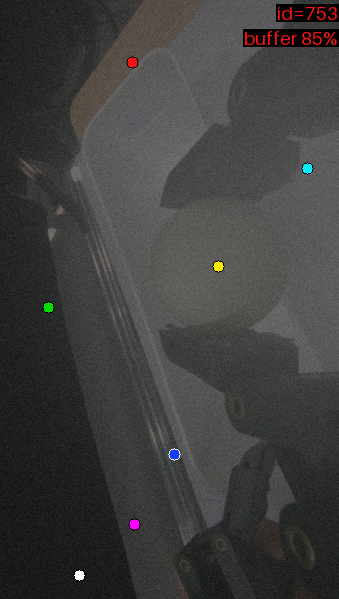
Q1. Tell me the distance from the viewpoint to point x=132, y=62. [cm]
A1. 36.6 centimetres

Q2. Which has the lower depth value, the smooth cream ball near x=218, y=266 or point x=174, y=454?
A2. the smooth cream ball near x=218, y=266

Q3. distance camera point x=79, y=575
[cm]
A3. 91.2 centimetres

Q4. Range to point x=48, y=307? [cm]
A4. 114.7 centimetres

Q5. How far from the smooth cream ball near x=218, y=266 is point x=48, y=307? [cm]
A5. 116.8 centimetres

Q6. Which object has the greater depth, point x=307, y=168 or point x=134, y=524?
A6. point x=134, y=524

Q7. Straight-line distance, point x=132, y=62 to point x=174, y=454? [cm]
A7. 112.2 centimetres

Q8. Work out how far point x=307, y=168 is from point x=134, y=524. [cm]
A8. 143.4 centimetres

